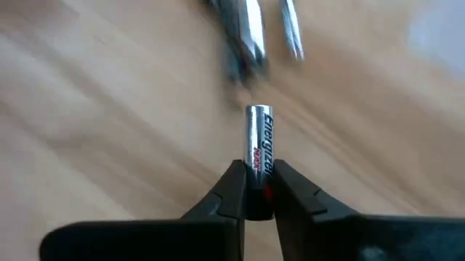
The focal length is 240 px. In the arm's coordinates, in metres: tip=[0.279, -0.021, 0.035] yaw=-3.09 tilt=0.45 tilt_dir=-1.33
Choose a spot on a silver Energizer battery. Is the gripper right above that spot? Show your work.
Silver Energizer battery: at (259, 141)
Where the gripper would land: (259, 171)
Gap right in the picture ≈ 0.000 m
Gap up in the picture ≈ 0.014 m
Picture right, in the arm's axes = (cos(yaw), sin(yaw)) = (cos(-3.09), sin(-3.09)) = (-0.999, -0.052)
Picture up, in the arm's axes = (-sin(yaw), cos(yaw)) = (0.052, -0.999)
Move = gap right × picture right + gap up × picture up = 0.000 × (-0.999, -0.052) + 0.014 × (0.052, -0.999) = (0.001, -0.014) m
New position = tip + move = (0.279, -0.021) + (0.001, -0.014) = (0.280, -0.035) m
Length of the move = √(0.001² + (-0.014)²) = 0.014 m
Lined up (within 0.02 m)? 0.014 < 0.02, so yes
